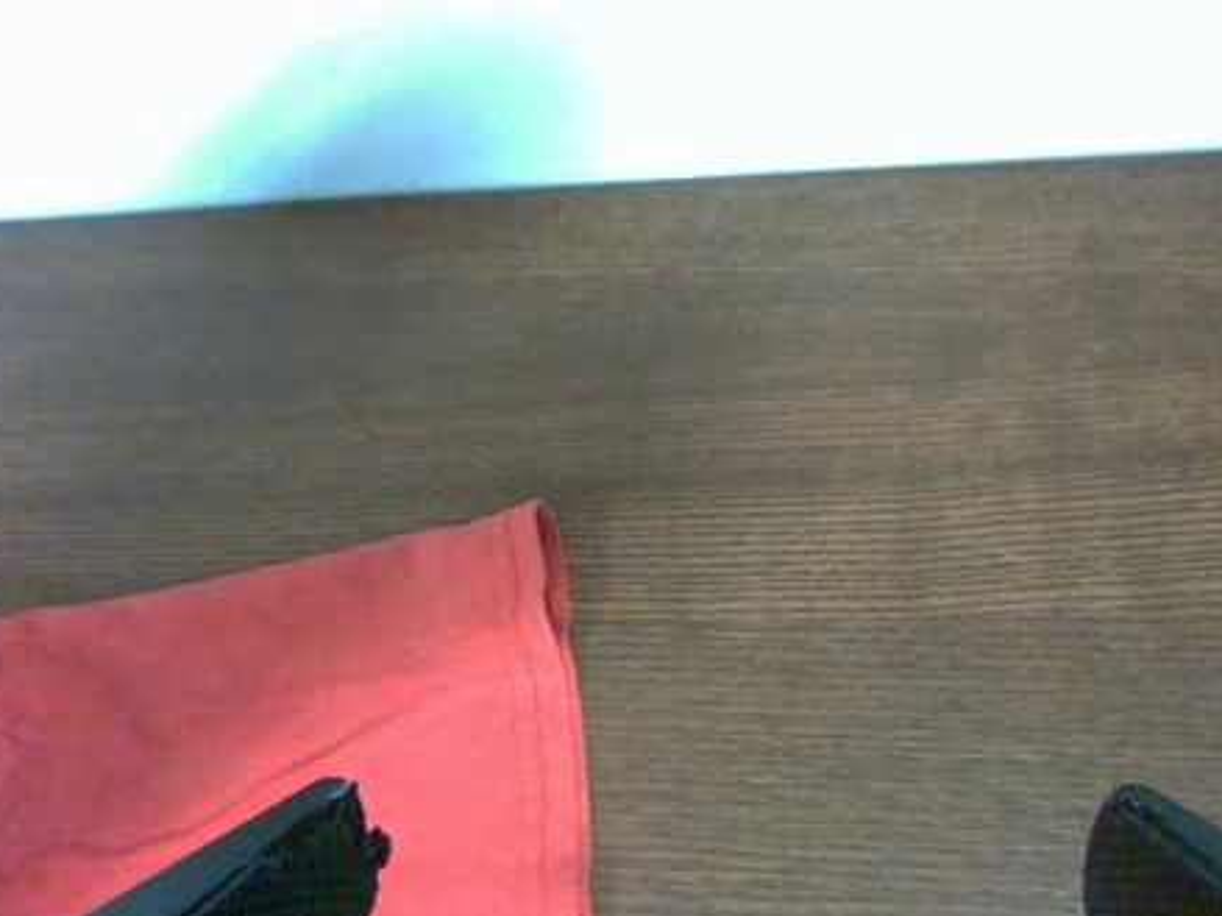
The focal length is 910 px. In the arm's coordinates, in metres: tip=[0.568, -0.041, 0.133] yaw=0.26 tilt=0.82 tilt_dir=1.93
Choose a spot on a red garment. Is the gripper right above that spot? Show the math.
Red garment: pixel (79, 736)
Where the gripper would land: (786, 850)
Offset right in the image ≈ -0.200 m
Offset up in the image ≈ 0.028 m
Image right, in the arm's axes = (cos(yaw), sin(yaw)) = (cos(0.26), sin(0.26)) = (0.966, 0.257)
Image up, in the arm's axes = (-sin(yaw), cos(yaw)) = (-0.257, 0.966)
Move = offset right × image right + offset up × image up = -0.200 × (0.966, 0.257) + 0.028 × (-0.257, 0.966) = (-0.200, -0.024) m
Goal = tip + move = (0.568, -0.041) + (-0.200, -0.024) = (0.368, -0.065) m
Length of the move = √((-0.200)² + (-0.024)²) = 0.201 m
Lined up (within 0.02 m)? 0.201 ≥ 0.02, so no
